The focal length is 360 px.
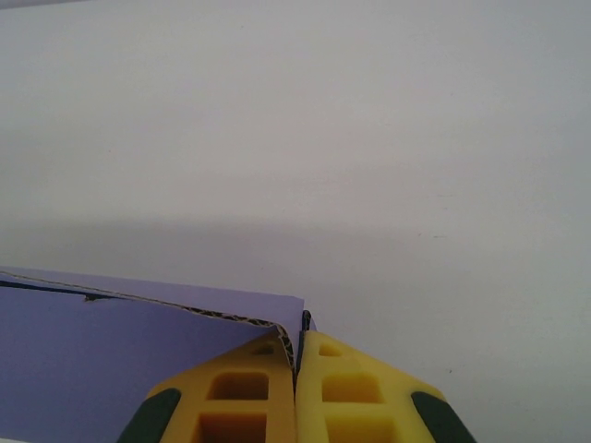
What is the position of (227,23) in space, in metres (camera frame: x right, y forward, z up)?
(-0.079, 0.405, 0.223)

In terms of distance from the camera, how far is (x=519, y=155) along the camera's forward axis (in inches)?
10.11

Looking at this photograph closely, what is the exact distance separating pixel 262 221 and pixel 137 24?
34.3 centimetres

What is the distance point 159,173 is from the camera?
0.942 feet

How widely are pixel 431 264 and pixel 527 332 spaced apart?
0.198ft

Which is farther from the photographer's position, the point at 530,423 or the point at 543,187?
the point at 543,187

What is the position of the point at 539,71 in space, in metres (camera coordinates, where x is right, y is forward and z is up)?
(0.205, 0.303, 0.127)

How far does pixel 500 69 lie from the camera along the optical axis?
310mm

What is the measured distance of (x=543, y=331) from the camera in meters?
0.191

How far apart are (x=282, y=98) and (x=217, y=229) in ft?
0.463

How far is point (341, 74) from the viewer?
0.331 metres

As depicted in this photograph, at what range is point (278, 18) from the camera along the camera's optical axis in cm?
39.8

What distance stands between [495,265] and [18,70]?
1.672ft

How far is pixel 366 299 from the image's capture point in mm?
212

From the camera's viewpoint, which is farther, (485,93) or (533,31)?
(533,31)

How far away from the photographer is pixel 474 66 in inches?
12.41

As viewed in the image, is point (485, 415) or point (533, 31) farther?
point (533, 31)
